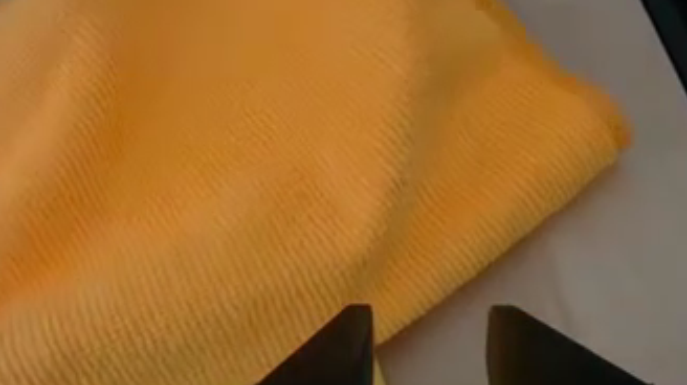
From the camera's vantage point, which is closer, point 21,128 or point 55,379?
point 55,379

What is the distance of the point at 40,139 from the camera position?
0.20m

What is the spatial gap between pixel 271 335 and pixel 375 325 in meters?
0.03

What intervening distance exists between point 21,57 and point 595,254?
18.4cm

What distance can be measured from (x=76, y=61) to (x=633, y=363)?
0.18m

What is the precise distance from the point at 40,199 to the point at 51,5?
0.226 feet

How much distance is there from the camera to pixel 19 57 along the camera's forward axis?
0.728ft

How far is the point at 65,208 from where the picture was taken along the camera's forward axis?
0.19 meters

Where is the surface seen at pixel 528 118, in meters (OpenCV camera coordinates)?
(0.051, -0.020, 0.185)

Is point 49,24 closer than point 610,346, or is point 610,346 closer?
point 610,346

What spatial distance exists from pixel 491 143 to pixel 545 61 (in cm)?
3.5

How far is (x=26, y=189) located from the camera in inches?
7.60

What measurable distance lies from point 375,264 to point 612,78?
0.301ft

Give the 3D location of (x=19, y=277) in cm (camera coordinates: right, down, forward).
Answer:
(-8.8, 2.3, 18.8)

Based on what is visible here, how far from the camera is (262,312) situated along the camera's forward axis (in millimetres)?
169

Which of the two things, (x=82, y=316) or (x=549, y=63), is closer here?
(x=82, y=316)

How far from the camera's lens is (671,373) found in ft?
0.52

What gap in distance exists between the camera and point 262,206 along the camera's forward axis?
0.588 ft

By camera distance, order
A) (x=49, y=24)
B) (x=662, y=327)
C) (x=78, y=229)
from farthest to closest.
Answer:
(x=49, y=24) > (x=78, y=229) > (x=662, y=327)

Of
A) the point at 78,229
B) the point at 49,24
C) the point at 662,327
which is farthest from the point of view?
the point at 49,24

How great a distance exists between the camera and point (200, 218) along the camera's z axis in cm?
18.0

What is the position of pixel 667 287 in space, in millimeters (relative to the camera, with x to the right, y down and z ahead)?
(83, 24, 168)

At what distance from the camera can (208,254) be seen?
173mm
